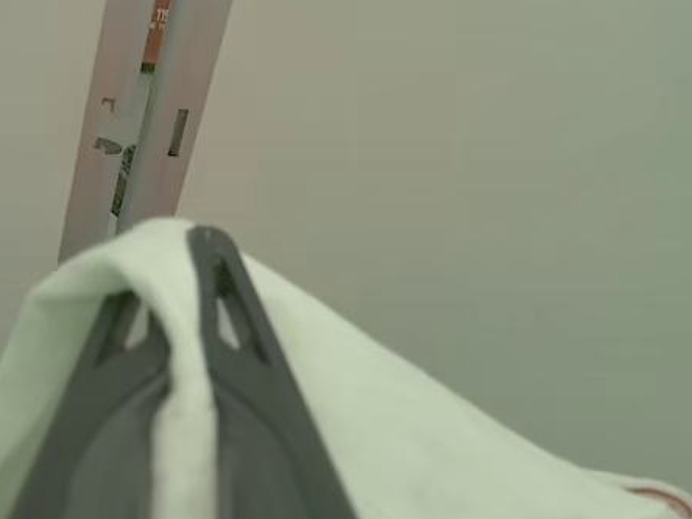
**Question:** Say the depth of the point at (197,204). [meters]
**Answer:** approximately 0.523 meters

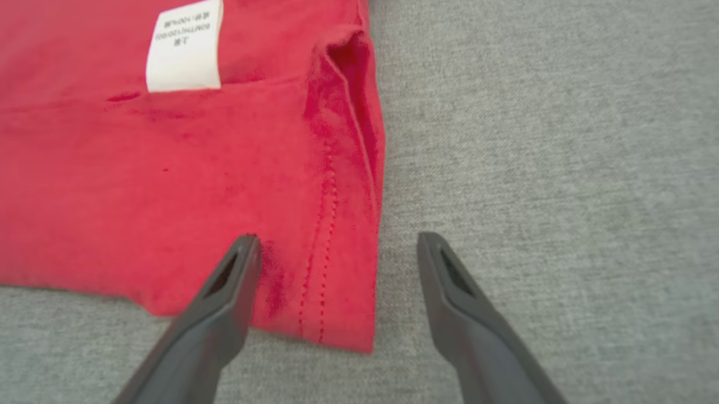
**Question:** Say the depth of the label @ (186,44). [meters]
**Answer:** approximately 0.130 meters

